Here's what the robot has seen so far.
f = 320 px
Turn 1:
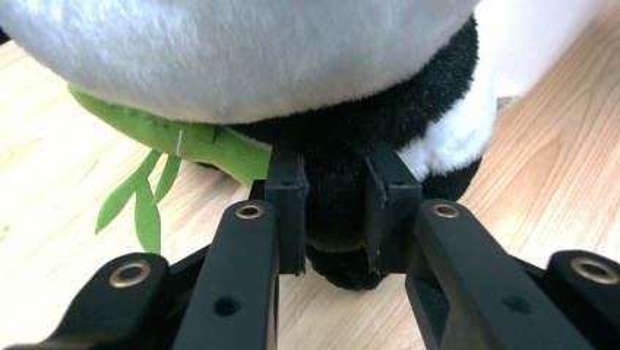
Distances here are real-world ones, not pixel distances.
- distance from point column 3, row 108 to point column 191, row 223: 22.7 cm
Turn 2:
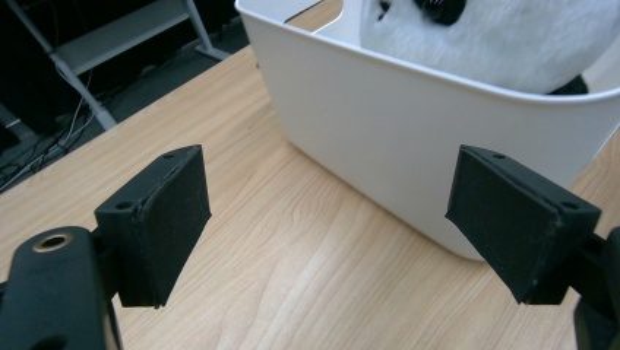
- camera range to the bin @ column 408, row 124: 17.6 cm
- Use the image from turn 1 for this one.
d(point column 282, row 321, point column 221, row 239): 10.4 cm
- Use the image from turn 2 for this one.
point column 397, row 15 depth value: 15.5 cm
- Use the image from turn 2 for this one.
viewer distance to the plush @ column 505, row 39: 12.7 cm
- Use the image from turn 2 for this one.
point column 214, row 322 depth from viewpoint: 23.0 cm
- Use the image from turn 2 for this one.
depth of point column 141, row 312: 24.5 cm
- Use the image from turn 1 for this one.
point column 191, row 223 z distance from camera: 18.6 cm
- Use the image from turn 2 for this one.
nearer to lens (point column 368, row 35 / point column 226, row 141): point column 368, row 35
